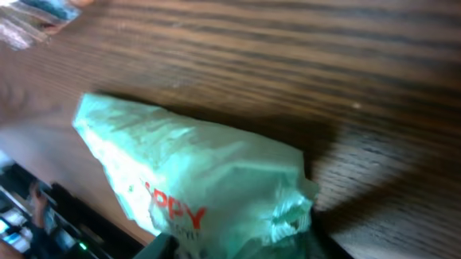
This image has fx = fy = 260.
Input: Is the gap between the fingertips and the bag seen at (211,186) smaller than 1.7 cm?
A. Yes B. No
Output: B
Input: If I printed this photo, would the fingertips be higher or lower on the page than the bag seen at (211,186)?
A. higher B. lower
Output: B
